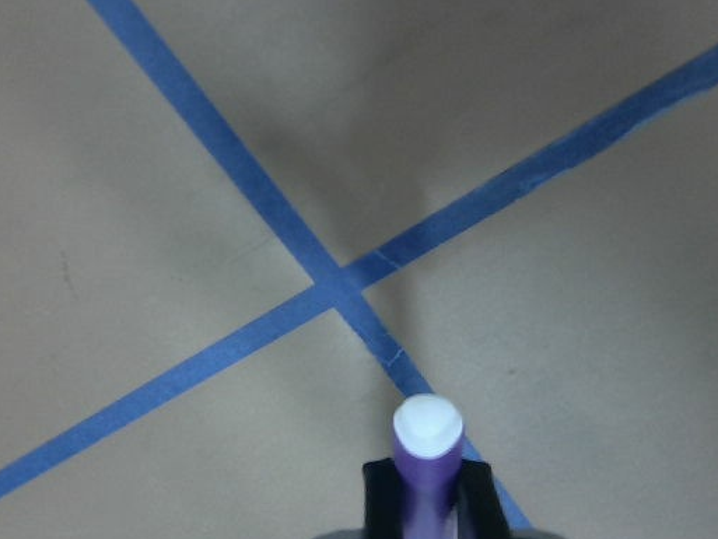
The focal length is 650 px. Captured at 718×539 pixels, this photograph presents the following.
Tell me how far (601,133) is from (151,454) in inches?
7.44

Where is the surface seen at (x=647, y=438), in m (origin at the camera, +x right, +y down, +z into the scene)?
(0.102, 0.060, 0.227)

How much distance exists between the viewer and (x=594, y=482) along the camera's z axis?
237 millimetres

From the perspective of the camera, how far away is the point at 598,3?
16.7cm

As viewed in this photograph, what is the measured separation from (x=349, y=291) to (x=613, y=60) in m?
0.102

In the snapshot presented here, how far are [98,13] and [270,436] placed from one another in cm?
14.7

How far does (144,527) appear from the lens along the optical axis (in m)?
0.257

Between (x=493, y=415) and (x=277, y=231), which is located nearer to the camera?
(x=277, y=231)

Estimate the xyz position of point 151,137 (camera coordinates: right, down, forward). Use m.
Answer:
(-0.060, -0.038, 0.189)

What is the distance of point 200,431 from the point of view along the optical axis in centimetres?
23.5

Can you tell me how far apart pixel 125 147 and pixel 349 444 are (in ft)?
0.413

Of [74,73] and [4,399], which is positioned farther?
[4,399]

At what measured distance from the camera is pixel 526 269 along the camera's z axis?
7.92 inches

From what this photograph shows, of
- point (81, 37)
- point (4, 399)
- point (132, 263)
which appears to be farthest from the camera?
point (4, 399)

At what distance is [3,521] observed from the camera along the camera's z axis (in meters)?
0.259

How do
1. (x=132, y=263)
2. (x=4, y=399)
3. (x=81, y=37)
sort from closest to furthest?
1. (x=81, y=37)
2. (x=132, y=263)
3. (x=4, y=399)

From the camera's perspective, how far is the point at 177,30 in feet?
0.576

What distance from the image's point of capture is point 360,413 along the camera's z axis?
0.228 meters

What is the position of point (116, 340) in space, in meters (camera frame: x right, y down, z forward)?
(-0.081, 0.024, 0.220)

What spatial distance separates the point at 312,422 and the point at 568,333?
0.094 metres

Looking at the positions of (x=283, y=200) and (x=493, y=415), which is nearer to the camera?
(x=283, y=200)

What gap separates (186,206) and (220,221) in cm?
1.1

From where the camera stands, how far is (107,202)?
0.198m
